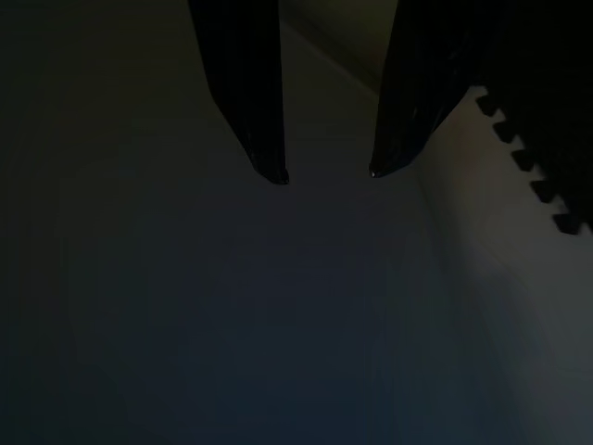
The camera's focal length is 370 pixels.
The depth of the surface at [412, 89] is 0.08 metres.
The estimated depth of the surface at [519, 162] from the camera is 0.54 metres.
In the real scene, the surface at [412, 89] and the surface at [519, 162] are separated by 0.56 metres, point to point.
